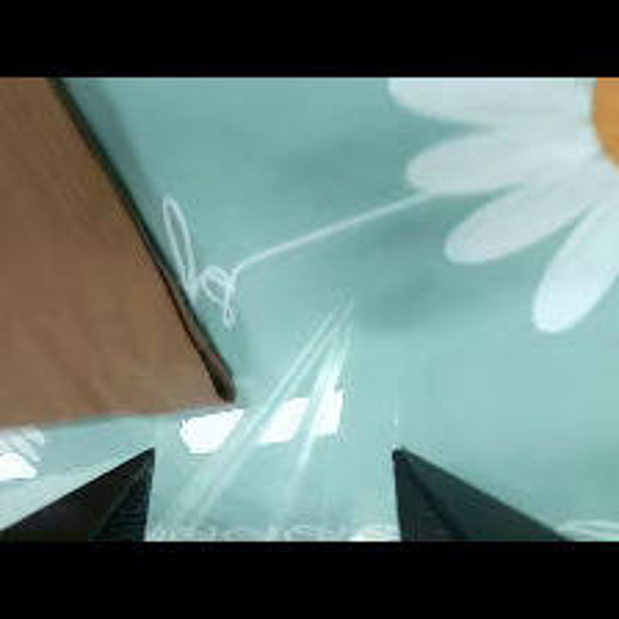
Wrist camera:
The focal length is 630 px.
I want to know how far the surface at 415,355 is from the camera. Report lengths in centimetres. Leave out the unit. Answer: 19.9
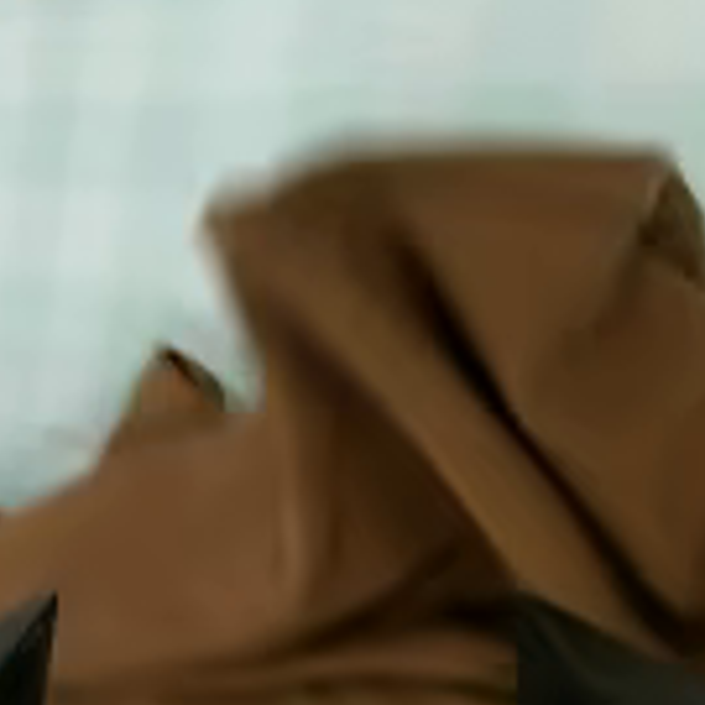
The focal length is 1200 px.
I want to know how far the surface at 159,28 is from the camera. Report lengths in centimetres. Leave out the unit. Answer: 47.8
